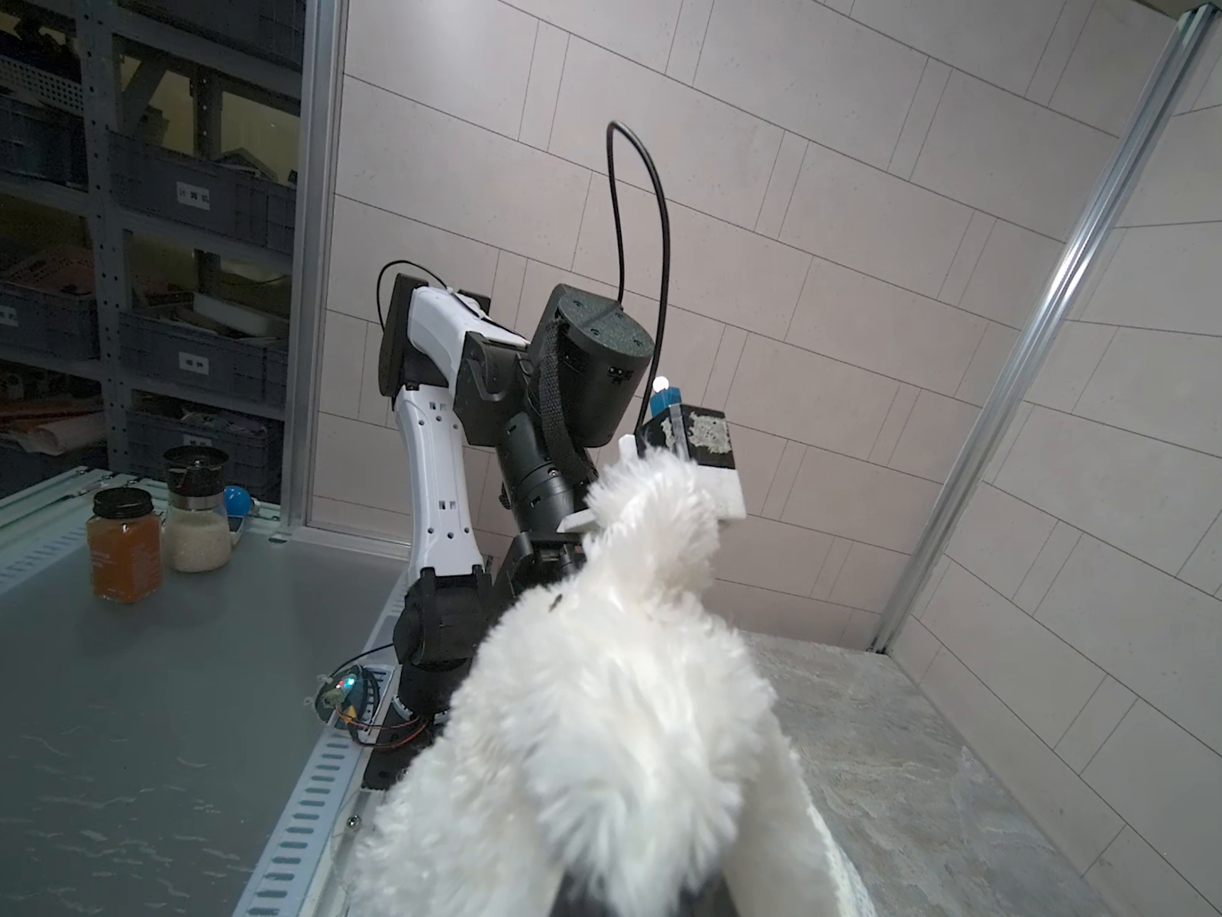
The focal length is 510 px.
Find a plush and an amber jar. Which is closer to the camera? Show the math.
Plush: at (607, 769), depth: about 7.4 cm
Amber jar: at (124, 529), depth: about 51.6 cm
Depths: 7.4 < 51.6
Answer: plush
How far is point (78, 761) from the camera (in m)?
0.397
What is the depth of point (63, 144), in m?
1.517
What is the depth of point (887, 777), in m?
0.649
